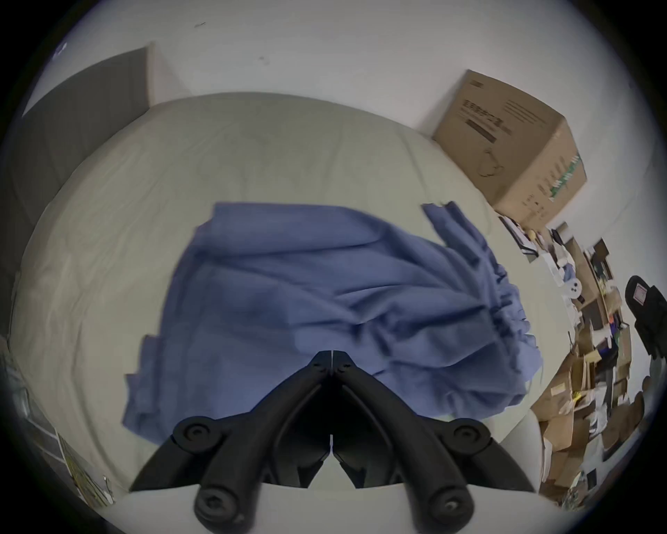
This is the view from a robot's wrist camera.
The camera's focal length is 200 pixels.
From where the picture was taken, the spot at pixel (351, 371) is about 8.0 centimeters away.
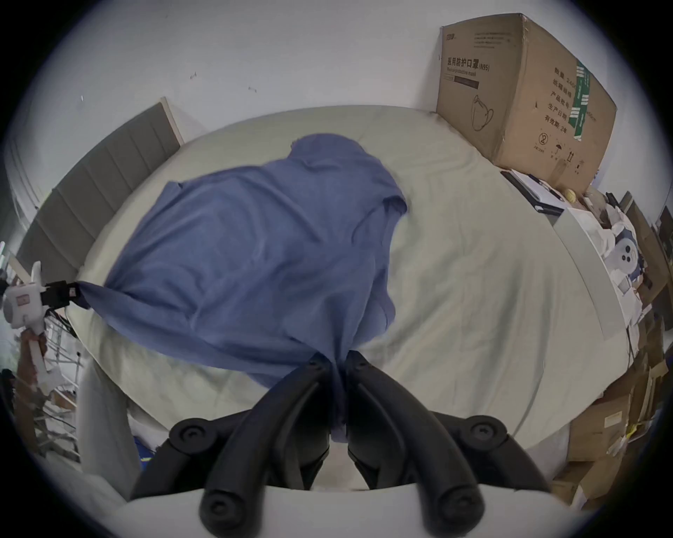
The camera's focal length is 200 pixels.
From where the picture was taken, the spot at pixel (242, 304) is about 20.4 centimeters away.
